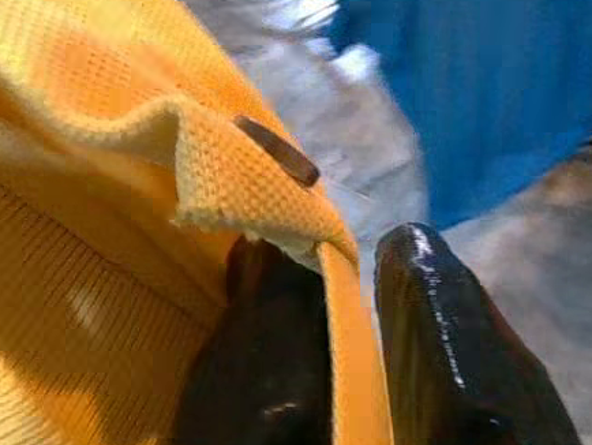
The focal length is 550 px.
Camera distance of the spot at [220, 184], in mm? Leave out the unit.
61
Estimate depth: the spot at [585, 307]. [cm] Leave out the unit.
99.0
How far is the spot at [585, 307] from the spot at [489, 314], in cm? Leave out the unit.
105.9
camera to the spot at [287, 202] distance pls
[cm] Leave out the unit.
6.7
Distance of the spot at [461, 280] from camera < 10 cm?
Yes.
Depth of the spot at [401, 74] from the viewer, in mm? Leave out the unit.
709
